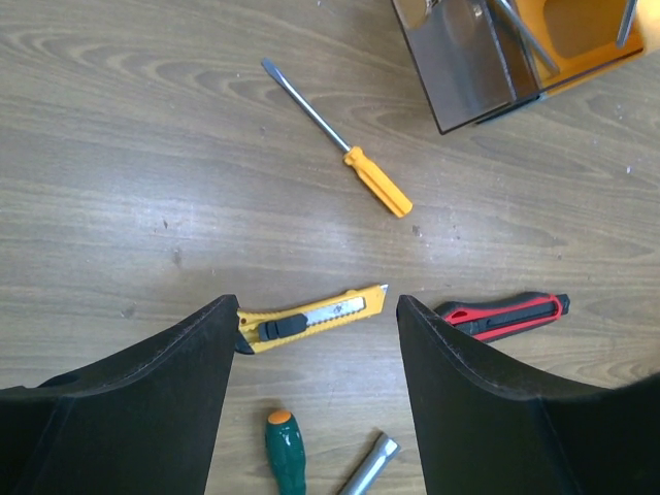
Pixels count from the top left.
I want to know how far the spot at pixel (638, 74) is from the spot at pixel (489, 470).
a. 0.276 m
b. 1.079 m
c. 0.546 m
c.
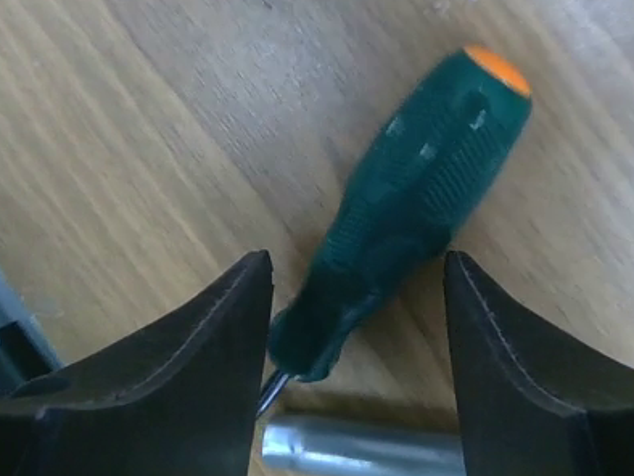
I want to know how far the spot at pixel (200, 142) is from the spot at pixel (523, 383).
a. 0.074 m
b. 0.114 m
b.
